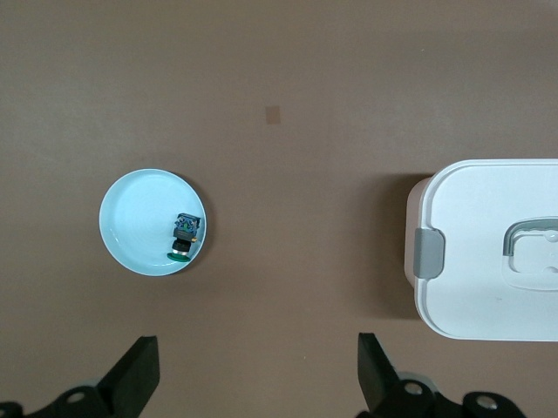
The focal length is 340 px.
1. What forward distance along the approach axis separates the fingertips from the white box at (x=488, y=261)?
262 mm more.
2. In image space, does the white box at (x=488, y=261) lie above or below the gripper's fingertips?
In the picture, the white box at (x=488, y=261) is above the gripper's fingertips.
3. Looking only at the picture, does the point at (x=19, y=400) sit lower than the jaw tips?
Yes.
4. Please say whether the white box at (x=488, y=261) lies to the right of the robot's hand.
Yes.
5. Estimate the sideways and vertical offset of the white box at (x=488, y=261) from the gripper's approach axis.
Move the gripper 273 mm to the right and 23 mm down.
